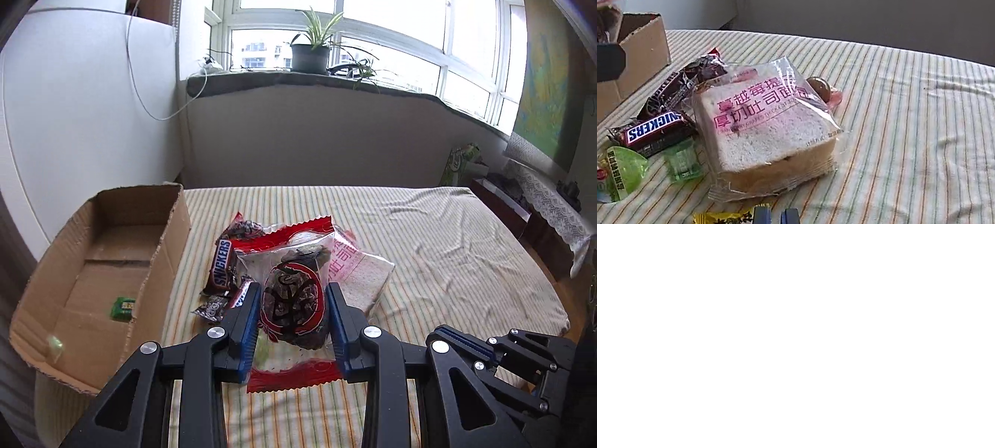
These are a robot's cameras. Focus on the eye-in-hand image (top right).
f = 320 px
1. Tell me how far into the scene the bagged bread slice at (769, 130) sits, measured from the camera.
0.203 m
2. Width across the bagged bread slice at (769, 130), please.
0.089 m
